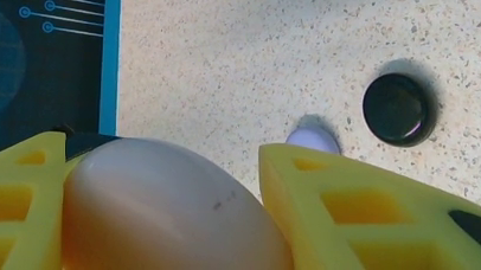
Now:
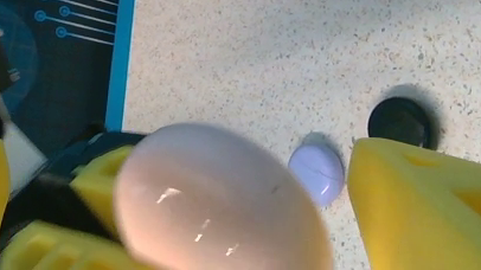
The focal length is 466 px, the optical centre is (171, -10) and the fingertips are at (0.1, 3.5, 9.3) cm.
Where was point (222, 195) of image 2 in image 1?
[160, 221]
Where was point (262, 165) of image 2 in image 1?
[207, 181]
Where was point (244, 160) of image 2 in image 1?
[189, 178]
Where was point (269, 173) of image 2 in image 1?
[213, 189]
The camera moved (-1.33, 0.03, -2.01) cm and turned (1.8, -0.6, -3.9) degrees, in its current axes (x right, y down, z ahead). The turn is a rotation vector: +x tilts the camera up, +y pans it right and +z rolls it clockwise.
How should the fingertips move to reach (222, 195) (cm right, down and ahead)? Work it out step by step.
Match in image 1: (160, 221)
Lens distortion: small
Without the rotation = (160, 221) rotated by (-1.8, 0.6, 3.9) degrees = (148, 238)
Parallax in x = 148 − 222 = -74 px
Pixels from centre = 148 − 171 = -23 px
Depth = (focal length × move right − pixels from centre × move ahead) ÷ parallax = (466 × (-1.33) − (-23) × (-2.01)) ÷ (-74) = (-619.78 − 46.23) ÷ (-74) = -666.01 ÷ (-74) = 9.0 cm
Right of the camera = (x − centre x) × depth ÷ focal length = (222 − 171) × 9.0 ÷ 466 = 1.0 cm
Down from the camera = (y − centre y) × depth ÷ focal length = (195 − (-10)) × 9.0 ÷ 466 = 4.0 cm
Offset = (right, down, depth) − fingertips = (1.0, 4.0, 9.0) − (0.1, 3.5, 9.3) = (0.9, 0.5, -0.3) cm
Between the fingers? yes
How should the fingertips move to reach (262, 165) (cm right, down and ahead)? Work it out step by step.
Match in image 1: (207, 181)
Lens distortion: small
Without the rotation = (207, 181) rotated by (-1.8, 0.6, 3.9) degrees = (199, 201)
Parallax in x = 199 − 262 = -63 px
Pixels from centre = 199 − 171 = 28 px
Depth = (focal length × move right − pixels from centre × move ahead) ÷ parallax = (466 × (-1.33) − 28 × (-2.01)) ÷ (-63) = (-619.78 − (-56.28)) ÷ (-63) = -563.5 ÷ (-63) = 8.9 cm
Right of the camera = (x − centre x) × depth ÷ focal length = (262 − 171) × 8.9 ÷ 466 = 1.7 cm
Down from the camera = (y − centre y) × depth ÷ focal length = (165 − (-10)) × 8.9 ÷ 466 = 3.3 cm
Offset = (right, down, depth) − fingertips = (1.7, 3.3, 8.9) − (0.1, 3.5, 9.3) = (1.6, -0.2, -0.4) cm
Between the fingers? yes
